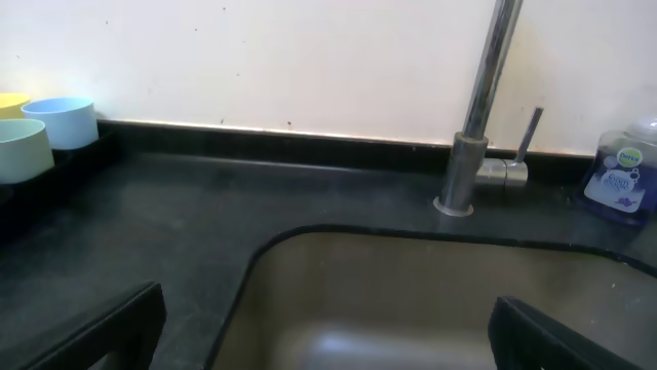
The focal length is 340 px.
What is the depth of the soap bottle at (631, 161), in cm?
38.8
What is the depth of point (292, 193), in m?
0.440
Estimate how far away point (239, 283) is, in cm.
30.2
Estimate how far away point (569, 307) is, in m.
0.369
